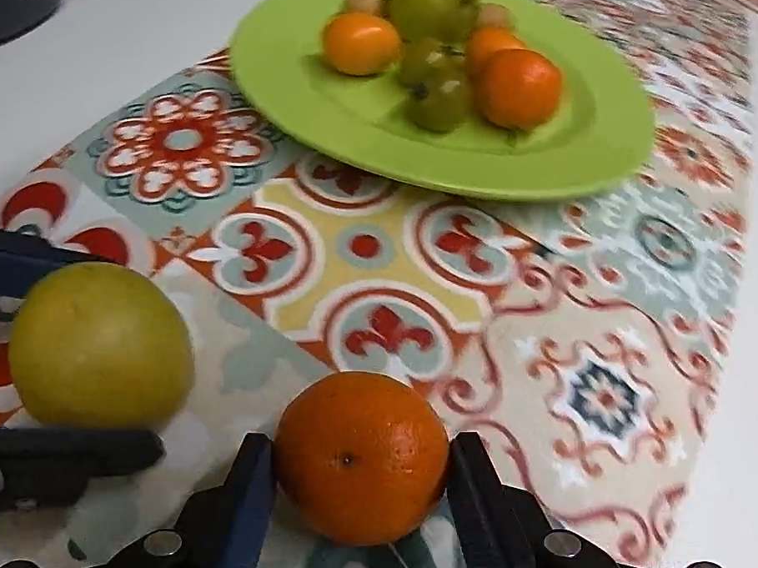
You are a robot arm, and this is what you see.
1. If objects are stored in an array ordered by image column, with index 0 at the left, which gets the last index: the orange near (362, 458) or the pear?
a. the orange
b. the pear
a.
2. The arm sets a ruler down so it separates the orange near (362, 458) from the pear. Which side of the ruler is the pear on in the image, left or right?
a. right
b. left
b.
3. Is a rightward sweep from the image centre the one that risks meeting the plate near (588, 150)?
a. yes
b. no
a.
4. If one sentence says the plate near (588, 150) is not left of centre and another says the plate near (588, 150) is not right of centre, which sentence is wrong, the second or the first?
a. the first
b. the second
b.
